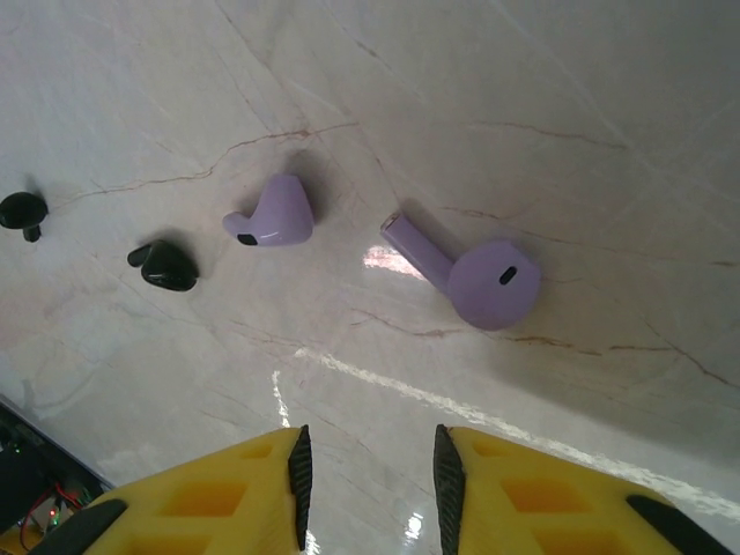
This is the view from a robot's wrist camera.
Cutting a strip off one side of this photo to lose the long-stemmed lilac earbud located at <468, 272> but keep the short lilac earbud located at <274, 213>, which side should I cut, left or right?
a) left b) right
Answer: b) right
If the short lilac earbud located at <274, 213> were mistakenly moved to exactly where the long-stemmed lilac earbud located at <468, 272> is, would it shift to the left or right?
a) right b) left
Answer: a) right
